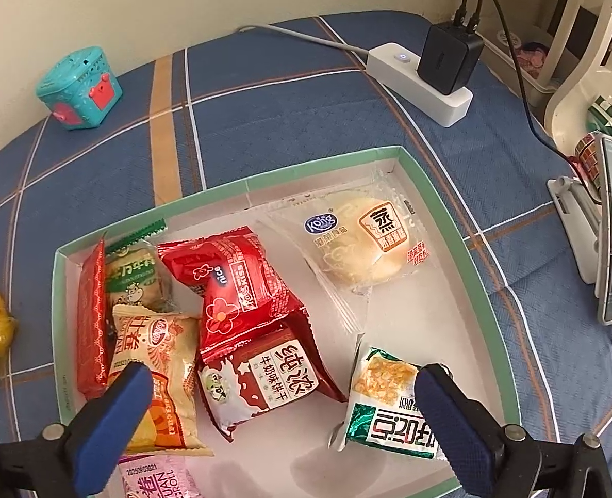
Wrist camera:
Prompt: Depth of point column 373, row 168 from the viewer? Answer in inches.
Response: 9.4 inches

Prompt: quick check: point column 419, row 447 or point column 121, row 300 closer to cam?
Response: point column 419, row 447

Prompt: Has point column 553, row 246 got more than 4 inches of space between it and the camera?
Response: yes

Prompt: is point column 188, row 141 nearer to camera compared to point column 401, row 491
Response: no

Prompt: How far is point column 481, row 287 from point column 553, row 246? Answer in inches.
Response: 4.9 inches

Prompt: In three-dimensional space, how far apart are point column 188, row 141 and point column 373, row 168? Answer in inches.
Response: 6.6 inches

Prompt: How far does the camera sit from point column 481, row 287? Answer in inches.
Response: 7.1 inches

